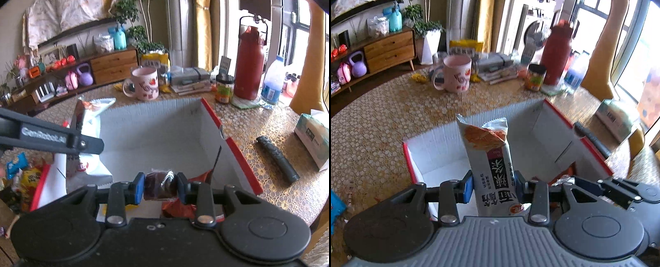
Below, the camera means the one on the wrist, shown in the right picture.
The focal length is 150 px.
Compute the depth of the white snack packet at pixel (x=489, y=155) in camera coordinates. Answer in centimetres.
13.2cm.

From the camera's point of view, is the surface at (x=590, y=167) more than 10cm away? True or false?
True.

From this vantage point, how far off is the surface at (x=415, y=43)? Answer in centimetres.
117.6cm.

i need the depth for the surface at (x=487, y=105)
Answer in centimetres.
43.3cm.

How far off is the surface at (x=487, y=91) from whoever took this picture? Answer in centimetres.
47.4cm.

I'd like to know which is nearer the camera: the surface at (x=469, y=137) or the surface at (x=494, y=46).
The surface at (x=469, y=137).

